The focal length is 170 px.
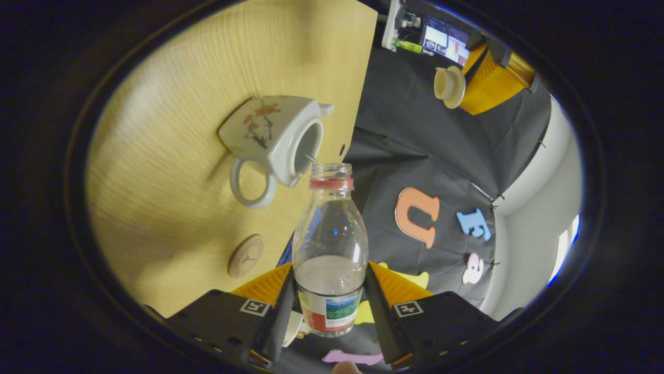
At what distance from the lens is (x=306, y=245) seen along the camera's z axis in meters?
0.110

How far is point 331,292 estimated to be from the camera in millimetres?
105

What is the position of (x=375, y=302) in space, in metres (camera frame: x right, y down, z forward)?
(0.031, 0.076, 0.093)

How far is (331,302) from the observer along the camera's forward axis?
106 millimetres

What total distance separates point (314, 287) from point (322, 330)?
0.069 metres

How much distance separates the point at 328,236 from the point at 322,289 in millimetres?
44

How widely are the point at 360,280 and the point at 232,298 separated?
8.9 cm

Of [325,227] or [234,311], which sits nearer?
[234,311]

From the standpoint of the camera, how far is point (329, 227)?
108 mm

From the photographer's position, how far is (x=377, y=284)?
102 mm

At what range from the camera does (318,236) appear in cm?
10.8

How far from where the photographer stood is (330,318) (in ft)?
0.365

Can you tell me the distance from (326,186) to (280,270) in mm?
83

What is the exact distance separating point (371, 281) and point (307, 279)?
0.151 ft

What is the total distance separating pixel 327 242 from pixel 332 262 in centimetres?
1.6

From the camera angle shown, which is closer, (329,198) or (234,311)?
(234,311)

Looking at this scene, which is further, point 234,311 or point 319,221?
point 319,221

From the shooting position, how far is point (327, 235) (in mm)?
108

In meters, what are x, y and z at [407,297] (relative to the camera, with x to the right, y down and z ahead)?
(0.048, 0.065, 0.080)

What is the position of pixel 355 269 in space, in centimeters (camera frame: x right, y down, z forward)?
(1.8, 5.1, 10.8)

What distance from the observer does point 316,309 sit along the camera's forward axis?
0.366 ft
